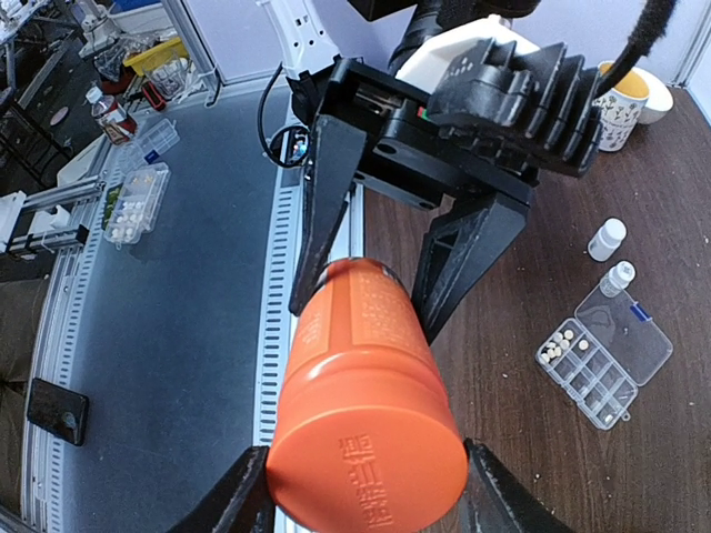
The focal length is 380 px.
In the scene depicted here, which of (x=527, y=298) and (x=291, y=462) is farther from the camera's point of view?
(x=527, y=298)

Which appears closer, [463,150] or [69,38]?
[463,150]

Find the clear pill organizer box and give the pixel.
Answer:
(606, 360)

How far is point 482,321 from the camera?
1.361ft

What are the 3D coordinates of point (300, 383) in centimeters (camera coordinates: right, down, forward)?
(-1.6, 3.1, 9.3)

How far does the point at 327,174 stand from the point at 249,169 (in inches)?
18.24

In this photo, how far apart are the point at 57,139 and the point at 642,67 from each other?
3.40 metres

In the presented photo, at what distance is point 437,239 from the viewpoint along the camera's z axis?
18.9 cm

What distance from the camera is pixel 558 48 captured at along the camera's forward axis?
0.06m

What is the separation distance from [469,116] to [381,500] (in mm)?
94

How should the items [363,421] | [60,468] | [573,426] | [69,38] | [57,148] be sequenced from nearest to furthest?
[363,421] < [573,426] < [60,468] < [57,148] < [69,38]

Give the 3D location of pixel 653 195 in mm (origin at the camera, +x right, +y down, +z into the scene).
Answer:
(446, -103, 447)

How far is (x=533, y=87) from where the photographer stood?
0.07 metres

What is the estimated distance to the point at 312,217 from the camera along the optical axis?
0.14 meters

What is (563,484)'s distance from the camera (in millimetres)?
322

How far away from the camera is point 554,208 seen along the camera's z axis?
462mm

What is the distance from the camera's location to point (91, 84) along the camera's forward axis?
2407mm

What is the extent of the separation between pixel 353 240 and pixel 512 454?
1.054ft
